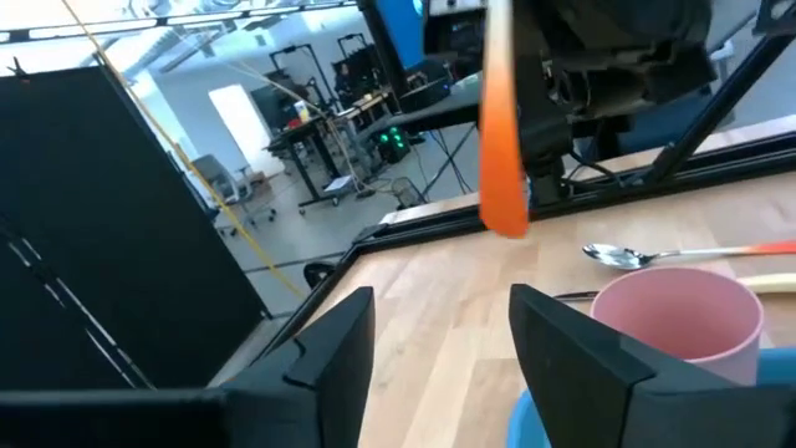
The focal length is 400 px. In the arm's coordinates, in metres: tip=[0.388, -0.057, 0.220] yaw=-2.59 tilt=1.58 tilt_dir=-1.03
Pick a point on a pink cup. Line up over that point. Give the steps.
Pink cup: at (684, 309)
Going straight down, the gripper lands: below the picture
Offset right in the picture ≈ 0.129 m
Offset up in the picture ≈ 0.118 m
Picture right, in the arm's axes = (cos(yaw), sin(yaw)) = (cos(-2.59), sin(-2.59)) = (-0.852, -0.524)
Picture up, in the arm's axes = (-sin(yaw), cos(yaw)) = (0.524, -0.852)
Move = offset right × picture right + offset up × picture up = 0.129 × (-0.852, -0.524) + 0.118 × (0.524, -0.852) = (-0.048, -0.168) m
Goal = tip + move = (0.388, -0.057) + (-0.048, -0.168) = (0.340, -0.225) m
Length of the move = √((-0.048)² + (-0.168)²) = 0.175 m
Lined up before moving (within 0.02 m)? 0.175 ≥ 0.02, so no
